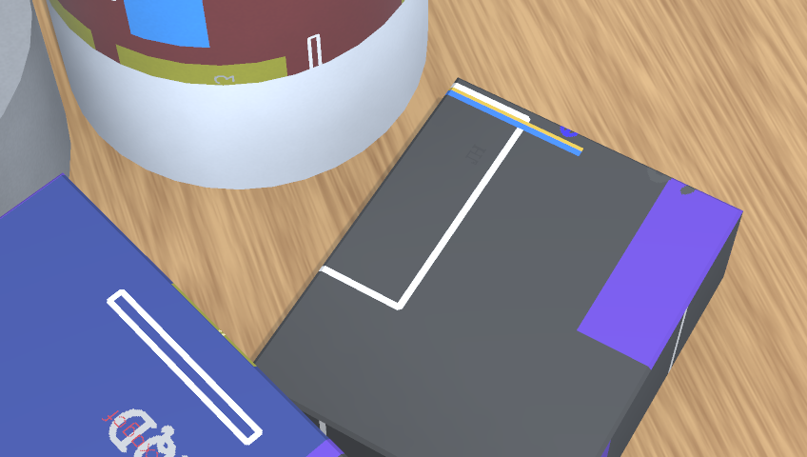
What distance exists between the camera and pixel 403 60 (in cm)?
39.1

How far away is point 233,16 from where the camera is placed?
34.3 cm

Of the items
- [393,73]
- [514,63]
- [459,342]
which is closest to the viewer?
[459,342]

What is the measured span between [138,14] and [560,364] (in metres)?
0.109

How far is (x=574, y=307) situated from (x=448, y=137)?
4.9cm

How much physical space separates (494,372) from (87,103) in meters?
0.122

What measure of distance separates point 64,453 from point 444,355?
0.265ft

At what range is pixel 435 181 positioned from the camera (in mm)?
362

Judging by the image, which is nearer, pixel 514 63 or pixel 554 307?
pixel 554 307

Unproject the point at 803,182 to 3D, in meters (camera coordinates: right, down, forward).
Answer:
(0.092, -0.011, 0.396)

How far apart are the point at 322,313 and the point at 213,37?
60mm

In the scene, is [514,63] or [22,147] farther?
[514,63]

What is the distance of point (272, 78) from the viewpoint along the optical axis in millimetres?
362

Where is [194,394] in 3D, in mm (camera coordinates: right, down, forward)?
(-37, 29, 303)

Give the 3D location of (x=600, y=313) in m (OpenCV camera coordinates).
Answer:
(0.039, 0.017, 0.345)

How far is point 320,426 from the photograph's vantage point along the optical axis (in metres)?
0.336

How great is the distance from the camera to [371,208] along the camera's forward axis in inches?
14.11

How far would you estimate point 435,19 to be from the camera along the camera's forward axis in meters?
0.422

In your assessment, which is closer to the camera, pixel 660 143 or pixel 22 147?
pixel 22 147

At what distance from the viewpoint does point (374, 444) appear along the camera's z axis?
33.0cm

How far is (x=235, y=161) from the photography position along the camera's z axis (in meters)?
0.386

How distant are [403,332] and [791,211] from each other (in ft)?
0.340

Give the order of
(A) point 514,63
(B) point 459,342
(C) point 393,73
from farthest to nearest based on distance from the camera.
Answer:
1. (A) point 514,63
2. (C) point 393,73
3. (B) point 459,342
